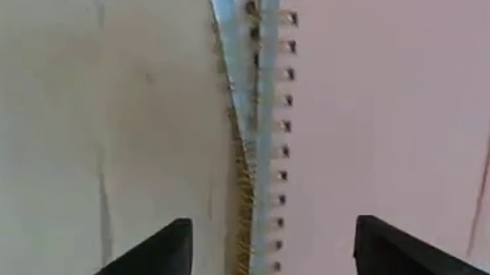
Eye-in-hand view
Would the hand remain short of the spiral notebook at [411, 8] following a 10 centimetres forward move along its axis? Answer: No.
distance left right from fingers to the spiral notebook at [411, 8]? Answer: Right by 6 centimetres.
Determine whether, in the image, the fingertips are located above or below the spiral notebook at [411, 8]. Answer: Below.
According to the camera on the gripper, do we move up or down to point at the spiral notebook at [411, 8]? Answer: Up.
